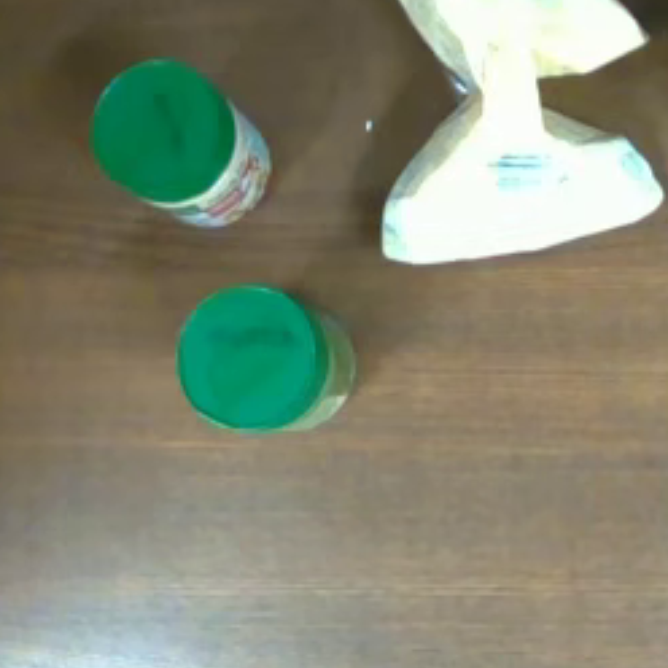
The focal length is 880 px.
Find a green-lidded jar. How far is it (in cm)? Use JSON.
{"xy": [265, 348], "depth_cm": 39.0}
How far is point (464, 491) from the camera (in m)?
0.45
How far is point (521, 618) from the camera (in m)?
0.43
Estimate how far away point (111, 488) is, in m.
0.48
